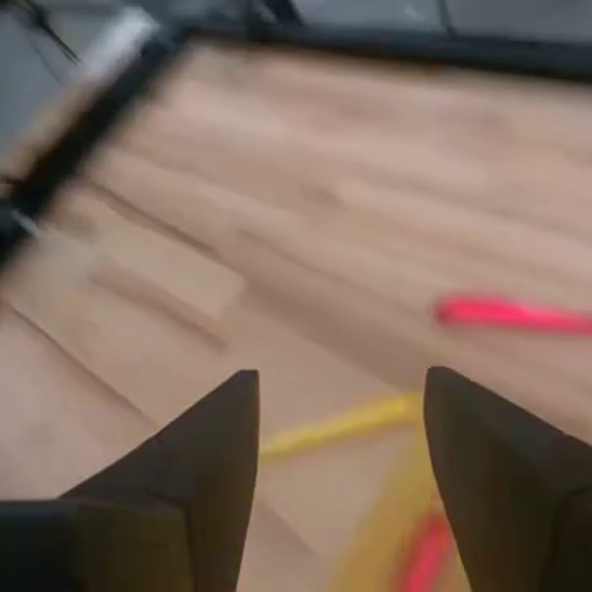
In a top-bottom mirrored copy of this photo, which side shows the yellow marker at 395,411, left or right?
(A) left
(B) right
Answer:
(B) right
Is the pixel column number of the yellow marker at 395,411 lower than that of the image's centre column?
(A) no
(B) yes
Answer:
(A) no
